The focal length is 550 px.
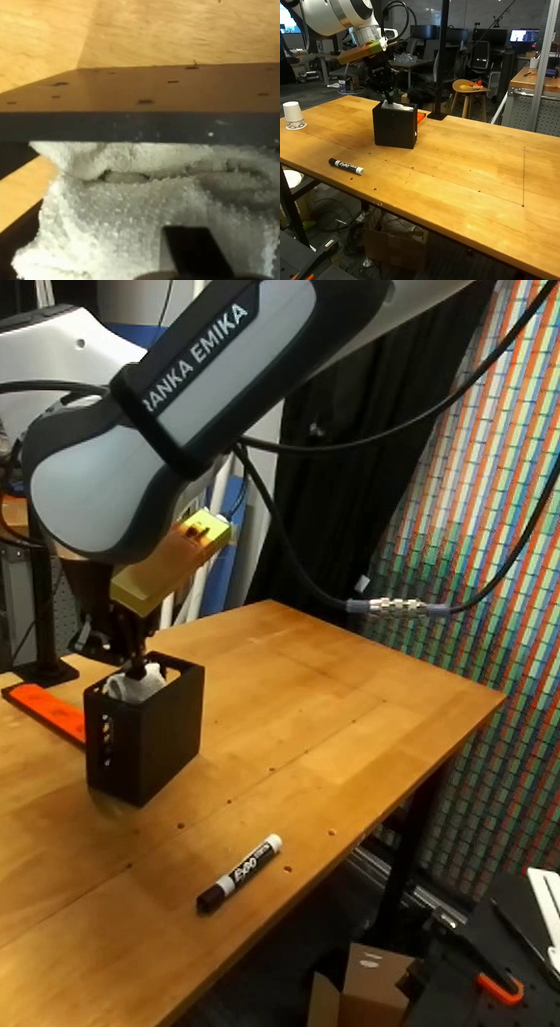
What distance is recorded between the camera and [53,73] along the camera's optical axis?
0.320 meters

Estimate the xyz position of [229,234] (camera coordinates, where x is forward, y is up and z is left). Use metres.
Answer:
(0.172, -0.029, -0.027)

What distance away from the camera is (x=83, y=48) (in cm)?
31.3

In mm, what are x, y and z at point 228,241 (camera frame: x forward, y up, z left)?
(171, -31, -27)

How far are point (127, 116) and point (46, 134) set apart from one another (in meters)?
0.030

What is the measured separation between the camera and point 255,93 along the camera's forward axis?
0.660 ft

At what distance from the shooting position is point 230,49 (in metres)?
0.294

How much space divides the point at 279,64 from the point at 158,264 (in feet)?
0.484

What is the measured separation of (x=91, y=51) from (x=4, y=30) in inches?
2.12

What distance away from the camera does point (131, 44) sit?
0.306 meters

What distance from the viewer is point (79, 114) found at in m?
0.183

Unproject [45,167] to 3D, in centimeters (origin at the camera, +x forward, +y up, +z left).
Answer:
(33.4, -1.7, 5.8)

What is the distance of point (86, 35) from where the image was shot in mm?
310

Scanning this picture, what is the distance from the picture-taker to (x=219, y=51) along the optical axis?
0.971 ft

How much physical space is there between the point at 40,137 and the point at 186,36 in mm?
135

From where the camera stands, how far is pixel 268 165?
0.641 feet
